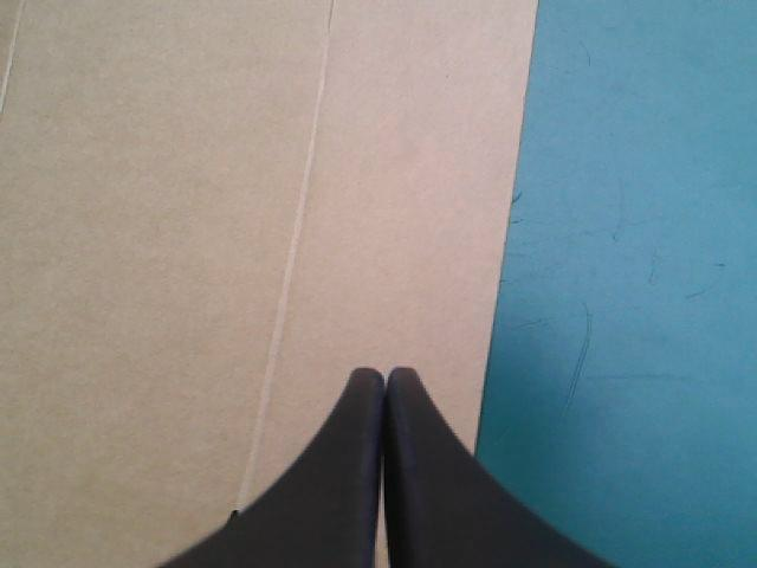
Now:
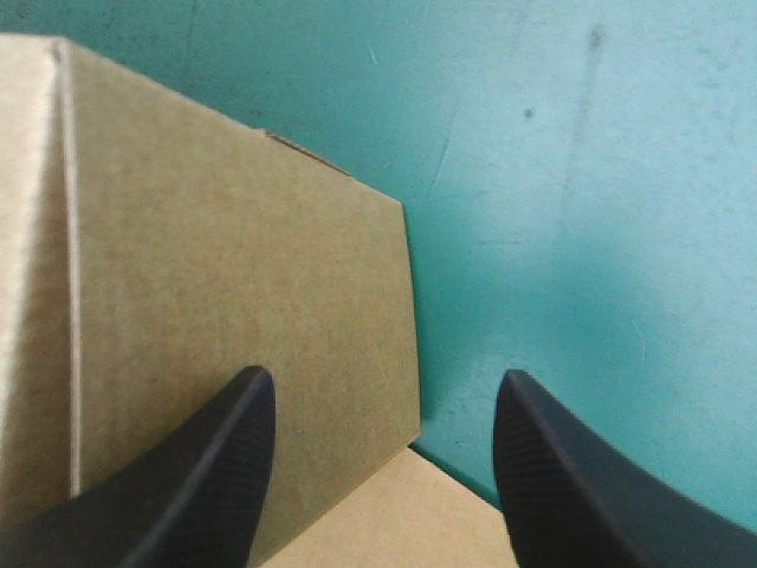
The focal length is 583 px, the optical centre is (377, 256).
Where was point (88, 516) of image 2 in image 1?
on the gripper
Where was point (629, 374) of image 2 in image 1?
[585, 70]
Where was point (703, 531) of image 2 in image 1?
on the gripper
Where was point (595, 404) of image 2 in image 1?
[559, 102]
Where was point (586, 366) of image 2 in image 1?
[547, 72]
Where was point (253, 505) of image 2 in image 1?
on the gripper
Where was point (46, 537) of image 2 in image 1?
on the gripper
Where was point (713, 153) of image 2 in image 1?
out of view
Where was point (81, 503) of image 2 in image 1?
on the gripper
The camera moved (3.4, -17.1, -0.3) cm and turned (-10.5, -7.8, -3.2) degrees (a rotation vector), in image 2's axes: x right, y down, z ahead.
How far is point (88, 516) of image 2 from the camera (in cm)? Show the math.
Same point in image 1: it moves with the camera, so can't triangulate
Depth by eye ≈ 6.8 cm
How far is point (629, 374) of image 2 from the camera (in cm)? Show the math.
Same point in image 1: (585, 70)
Lens distortion: small
Corrected for the turn = (585, 70) rotated by (10.5, 7.8, 3.2) degrees = (717, -57)
Disparity in y = -57 - 374 = -431 px
Pixels from centre = -57 - 256 = -313 px
Depth = (focal length × move down - pixels from centre × move ahead) / disparity = (583 × (-17.1) - (-313) × (-0.3)) / (-431) = (-9969.3 - 93.9) / (-431) = -10063.2 / (-431) = 23.3 cm
